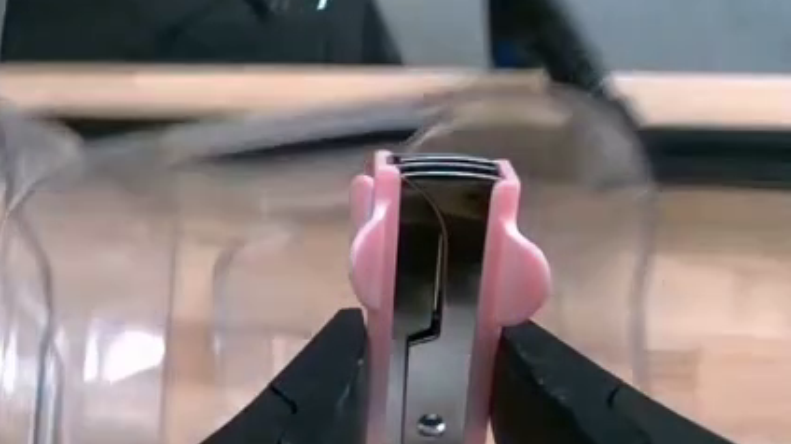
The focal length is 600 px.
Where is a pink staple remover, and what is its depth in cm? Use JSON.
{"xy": [448, 267], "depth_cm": 9.3}
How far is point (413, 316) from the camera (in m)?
0.095
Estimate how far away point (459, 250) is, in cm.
9.3
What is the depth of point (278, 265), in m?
0.259
